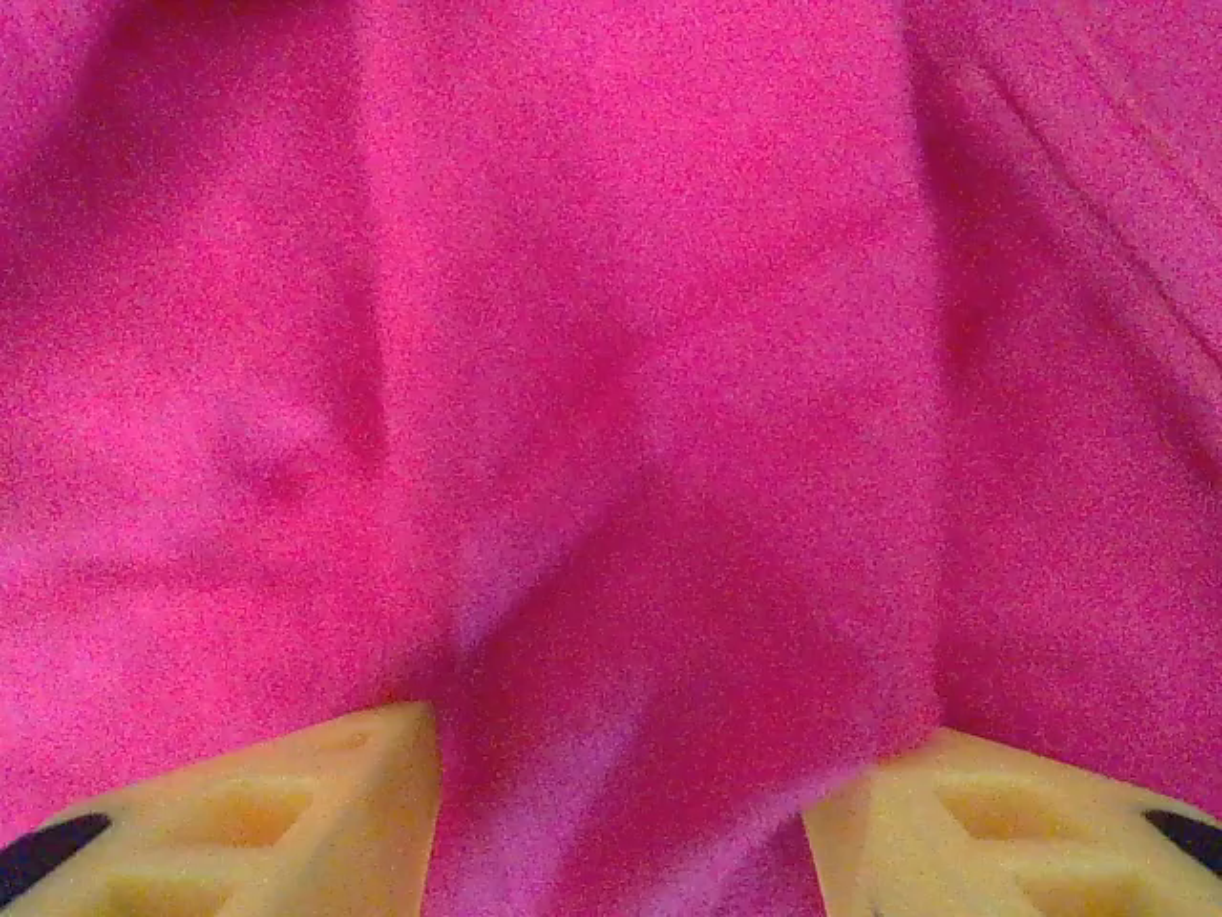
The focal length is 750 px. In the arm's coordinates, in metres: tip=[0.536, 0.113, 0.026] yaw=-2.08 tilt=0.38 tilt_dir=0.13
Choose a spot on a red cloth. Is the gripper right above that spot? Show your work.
Red cloth: pixel (697, 392)
Where the gripper would land: (621, 733)
Offset right in the picture ≈ 0.009 m
Offset up in the picture ≈ 0.043 m
Picture right, in the arm's axes = (cos(yaw), sin(yaw)) = (cos(-2.08), sin(-2.08)) = (-0.487, -0.873)
Picture up, in the arm's axes = (-sin(yaw), cos(yaw)) = (0.873, -0.487)
Move = offset right × picture right + offset up × picture up = 0.009 × (-0.487, -0.873) + 0.043 × (0.873, -0.487) = (0.033, -0.029) m
Goal = tip + move = (0.536, 0.113) + (0.033, -0.029) = (0.569, 0.084) m
Length of the move = √(0.033² + (-0.029)²) = 0.044 m
Lined up (within 0.02 m)? 0.044 ≥ 0.02, so no
